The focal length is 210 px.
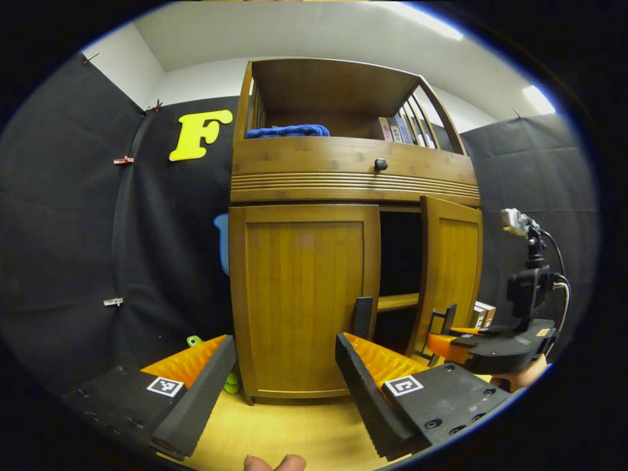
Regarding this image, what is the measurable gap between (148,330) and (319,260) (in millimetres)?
943

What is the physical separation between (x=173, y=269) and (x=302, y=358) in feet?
2.285

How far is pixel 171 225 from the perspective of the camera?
736 millimetres

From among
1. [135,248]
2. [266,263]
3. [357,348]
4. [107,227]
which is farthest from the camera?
[135,248]

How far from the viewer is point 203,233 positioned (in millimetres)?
765

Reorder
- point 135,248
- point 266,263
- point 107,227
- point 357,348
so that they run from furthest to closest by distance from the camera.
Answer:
1. point 135,248
2. point 107,227
3. point 266,263
4. point 357,348

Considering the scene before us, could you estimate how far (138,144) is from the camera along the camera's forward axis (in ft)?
2.226

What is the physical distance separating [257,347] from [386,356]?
340 mm

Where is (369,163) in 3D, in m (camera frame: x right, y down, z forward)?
(0.113, -0.157, 0.378)

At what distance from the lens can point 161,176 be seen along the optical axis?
28.56 inches

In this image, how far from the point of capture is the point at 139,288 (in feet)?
2.161

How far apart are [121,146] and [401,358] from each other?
1213 mm

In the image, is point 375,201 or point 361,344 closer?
point 361,344

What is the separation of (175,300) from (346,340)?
0.896 meters

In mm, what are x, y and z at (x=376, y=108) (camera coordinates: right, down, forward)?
(295, -619, 721)

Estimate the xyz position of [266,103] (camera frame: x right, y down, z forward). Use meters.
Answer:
(-0.173, -0.631, 0.698)

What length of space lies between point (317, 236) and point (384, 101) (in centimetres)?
75.8

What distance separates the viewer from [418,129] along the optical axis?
628 millimetres

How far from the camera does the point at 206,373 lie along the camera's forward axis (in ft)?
0.248

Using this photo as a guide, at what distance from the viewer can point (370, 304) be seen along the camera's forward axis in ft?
1.134

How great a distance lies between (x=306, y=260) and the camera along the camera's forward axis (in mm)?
365

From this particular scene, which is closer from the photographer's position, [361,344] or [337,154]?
[361,344]
